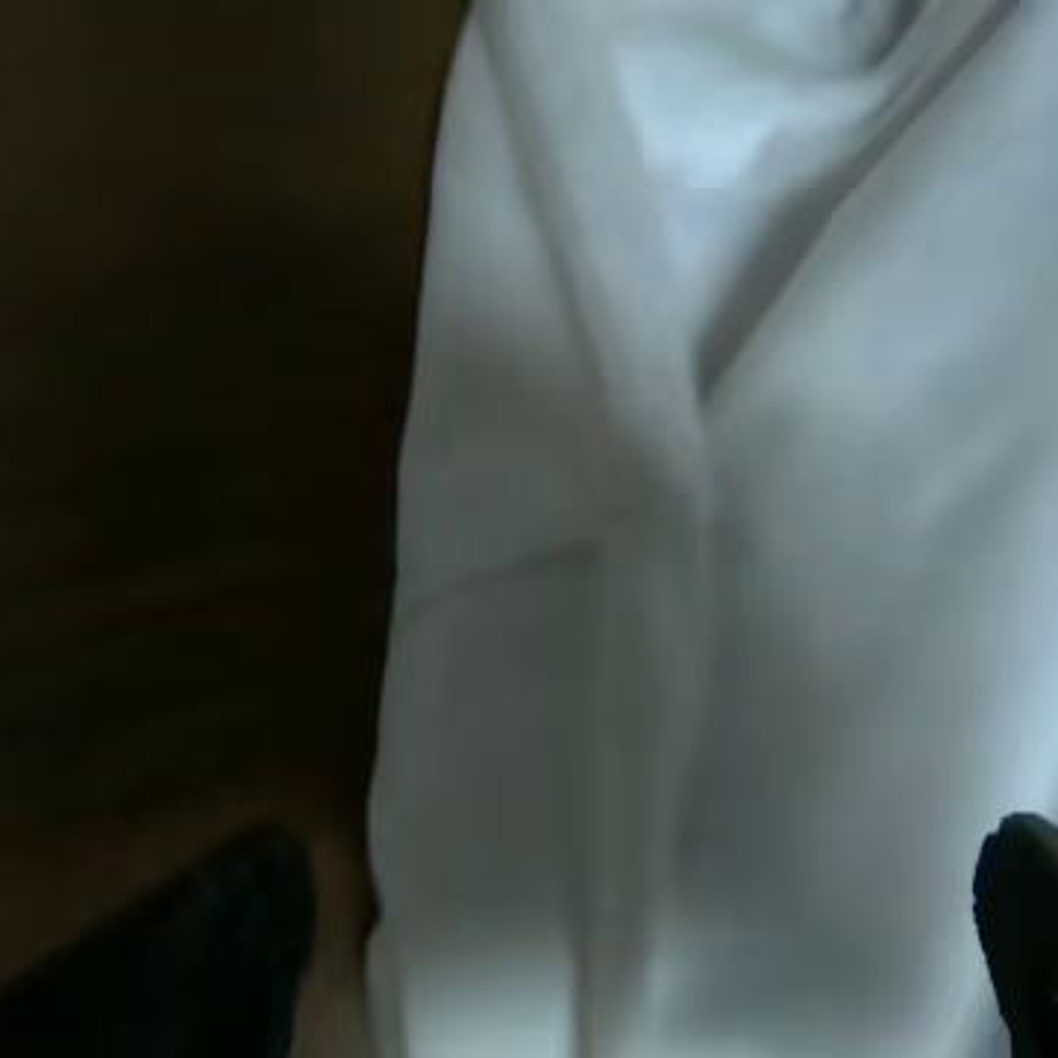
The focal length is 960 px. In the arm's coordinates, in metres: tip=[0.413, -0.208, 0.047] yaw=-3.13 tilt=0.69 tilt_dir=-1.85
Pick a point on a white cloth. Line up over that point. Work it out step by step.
White cloth: pixel (830, 612)
Where the gripper would land: (563, 816)
Offset right in the picture ≈ 0.043 m
Offset up in the picture ≈ 0.032 m
Picture right, in the arm's axes = (cos(yaw), sin(yaw)) = (cos(-3.13), sin(-3.13)) = (-1.000, -0.012)
Picture up, in the arm's axes = (-sin(yaw), cos(yaw)) = (0.012, -1.000)
Move = offset right × picture right + offset up × picture up = 0.043 × (-1.000, -0.012) + 0.032 × (0.012, -1.000) = (-0.043, -0.033) m
Target = tip + move = (0.413, -0.208) + (-0.043, -0.033) = (0.370, -0.241) m
Distance to move = √((-0.043)² + (-0.033)²) = 0.054 m
Lined up to begin with (within 0.02 m)? 0.054 ≥ 0.02, so no
